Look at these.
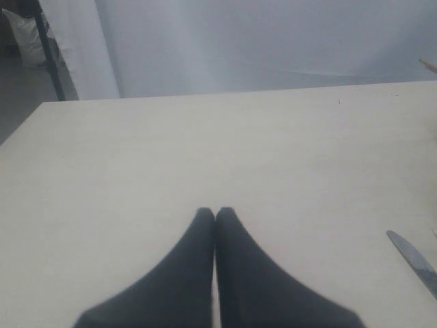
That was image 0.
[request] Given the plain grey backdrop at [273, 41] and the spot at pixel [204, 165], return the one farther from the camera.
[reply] Farther: the plain grey backdrop at [273, 41]
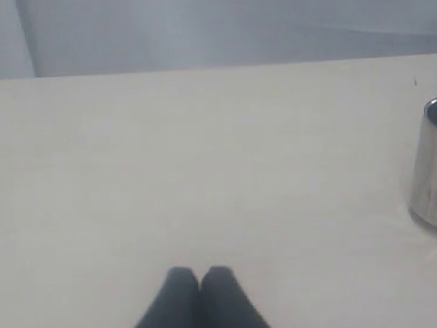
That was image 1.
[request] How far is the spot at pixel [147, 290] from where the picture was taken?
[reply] The depth is 383 mm.
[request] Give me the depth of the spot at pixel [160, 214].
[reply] It's about 452 mm away.
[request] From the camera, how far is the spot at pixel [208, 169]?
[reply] Maybe 502 mm.
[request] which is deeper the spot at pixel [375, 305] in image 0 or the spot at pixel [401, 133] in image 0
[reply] The spot at pixel [401, 133] in image 0.
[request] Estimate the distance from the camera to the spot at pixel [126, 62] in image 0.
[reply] I'd estimate 756 mm.
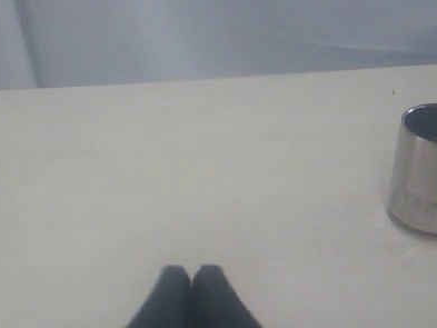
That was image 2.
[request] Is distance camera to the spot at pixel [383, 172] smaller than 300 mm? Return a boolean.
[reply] false
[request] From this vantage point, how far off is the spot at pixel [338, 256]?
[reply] About 399 mm.
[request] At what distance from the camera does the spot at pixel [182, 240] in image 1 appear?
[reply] Roughly 423 mm from the viewpoint.
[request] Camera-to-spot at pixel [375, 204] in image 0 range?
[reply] Close to 390 mm.
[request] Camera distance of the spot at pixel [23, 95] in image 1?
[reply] It's roughly 657 mm from the lens.
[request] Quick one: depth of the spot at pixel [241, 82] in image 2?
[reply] I'd estimate 684 mm.
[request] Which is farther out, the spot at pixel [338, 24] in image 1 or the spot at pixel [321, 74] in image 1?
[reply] My answer is the spot at pixel [338, 24] in image 1.
